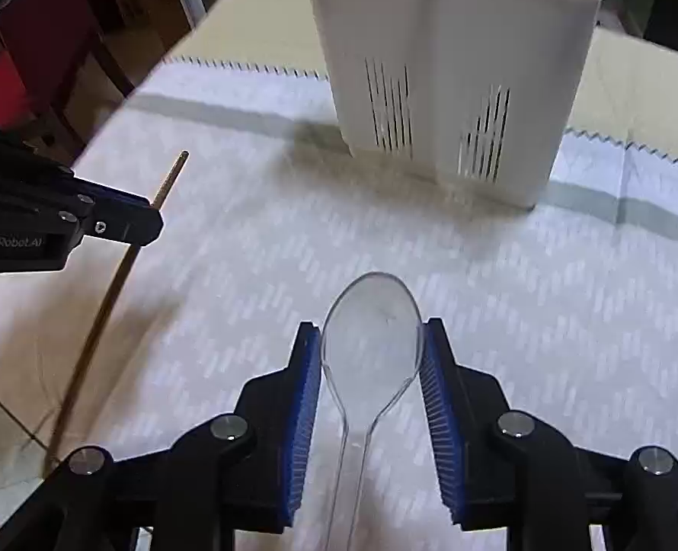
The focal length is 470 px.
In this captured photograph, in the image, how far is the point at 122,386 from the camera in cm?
26.4

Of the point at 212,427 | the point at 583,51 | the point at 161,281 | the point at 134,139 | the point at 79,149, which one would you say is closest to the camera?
the point at 212,427

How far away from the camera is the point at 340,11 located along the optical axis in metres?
0.200

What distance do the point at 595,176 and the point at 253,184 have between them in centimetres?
23.7

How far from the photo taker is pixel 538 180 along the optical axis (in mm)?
246

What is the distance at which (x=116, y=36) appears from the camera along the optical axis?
182.4 cm

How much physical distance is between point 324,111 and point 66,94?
1044 millimetres

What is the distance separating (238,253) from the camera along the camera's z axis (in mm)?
295

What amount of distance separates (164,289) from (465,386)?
0.243m

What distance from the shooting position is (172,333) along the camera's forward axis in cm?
27.5

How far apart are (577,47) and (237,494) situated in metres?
0.196

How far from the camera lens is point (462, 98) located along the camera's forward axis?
21.7cm

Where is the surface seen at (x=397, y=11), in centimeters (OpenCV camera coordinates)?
(2.5, -11.7, 18.5)

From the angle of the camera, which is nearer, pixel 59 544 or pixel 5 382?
pixel 59 544

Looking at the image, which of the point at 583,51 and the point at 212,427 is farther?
the point at 583,51

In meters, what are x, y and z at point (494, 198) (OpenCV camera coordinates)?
(0.097, -0.047, 0.280)

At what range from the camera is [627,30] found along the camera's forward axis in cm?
134.3

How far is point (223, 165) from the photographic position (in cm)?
33.2

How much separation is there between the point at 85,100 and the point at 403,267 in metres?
1.815

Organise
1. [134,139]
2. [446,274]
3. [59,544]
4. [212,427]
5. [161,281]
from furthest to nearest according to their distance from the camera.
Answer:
[134,139]
[161,281]
[446,274]
[212,427]
[59,544]

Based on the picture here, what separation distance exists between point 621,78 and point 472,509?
389 mm

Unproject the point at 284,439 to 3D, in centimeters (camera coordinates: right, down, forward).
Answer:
(-1.0, 2.9, 8.0)

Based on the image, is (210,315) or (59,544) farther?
(210,315)
